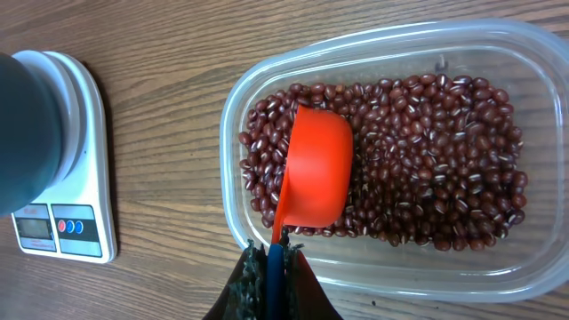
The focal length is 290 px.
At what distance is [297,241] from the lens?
0.221 m

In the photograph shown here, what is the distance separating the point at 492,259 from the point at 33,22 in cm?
51.2

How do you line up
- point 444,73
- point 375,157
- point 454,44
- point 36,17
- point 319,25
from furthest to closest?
point 36,17 > point 319,25 > point 375,157 > point 444,73 > point 454,44

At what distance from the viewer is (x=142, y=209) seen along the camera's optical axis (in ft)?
0.930

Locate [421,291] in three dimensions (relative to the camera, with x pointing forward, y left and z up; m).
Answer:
(0.127, -0.062, -0.059)

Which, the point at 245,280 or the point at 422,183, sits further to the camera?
the point at 422,183

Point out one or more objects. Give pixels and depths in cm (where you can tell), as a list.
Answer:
- clear plastic tub [373,266]
- blurred bowl [26,133]: 22.5 cm
- orange scoop [316,169]: 12.8 cm
- beans [427,160]: 16.1 cm
- scale [76,133]: 26.9 cm

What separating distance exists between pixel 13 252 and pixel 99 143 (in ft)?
0.781

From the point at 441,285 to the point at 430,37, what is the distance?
106 mm

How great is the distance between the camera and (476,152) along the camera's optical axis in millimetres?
148

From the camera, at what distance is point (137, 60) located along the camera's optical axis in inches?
11.05

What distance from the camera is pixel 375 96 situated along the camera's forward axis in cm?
16.4

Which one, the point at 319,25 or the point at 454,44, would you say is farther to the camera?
the point at 319,25

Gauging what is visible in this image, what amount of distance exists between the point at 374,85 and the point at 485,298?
11.4 cm

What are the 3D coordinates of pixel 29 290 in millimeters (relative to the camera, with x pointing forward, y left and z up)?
(362, 319, -166)

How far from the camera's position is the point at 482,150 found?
0.147 m

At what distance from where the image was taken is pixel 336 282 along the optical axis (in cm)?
14.0

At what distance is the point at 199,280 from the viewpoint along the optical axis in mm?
260
